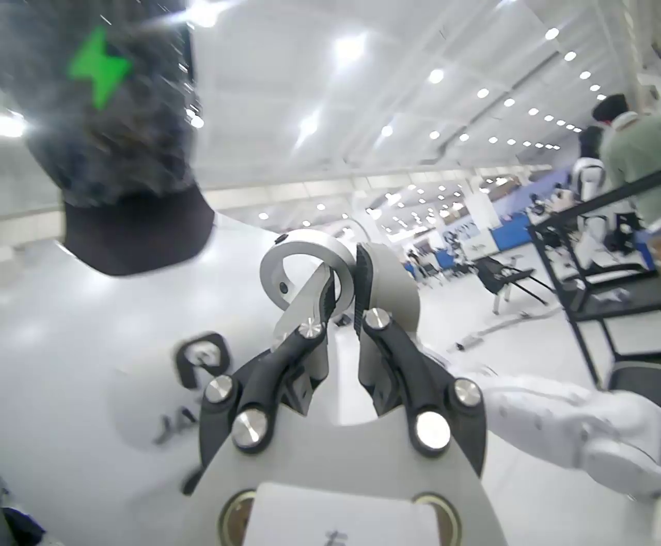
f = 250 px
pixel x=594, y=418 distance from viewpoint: 0.25 meters
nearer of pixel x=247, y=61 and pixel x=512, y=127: Pixel x=247, y=61
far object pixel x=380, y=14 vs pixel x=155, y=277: Pixel x=380, y=14
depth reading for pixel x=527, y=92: 4.70 meters
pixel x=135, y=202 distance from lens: 0.20 meters
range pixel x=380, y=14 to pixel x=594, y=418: 4.11 meters
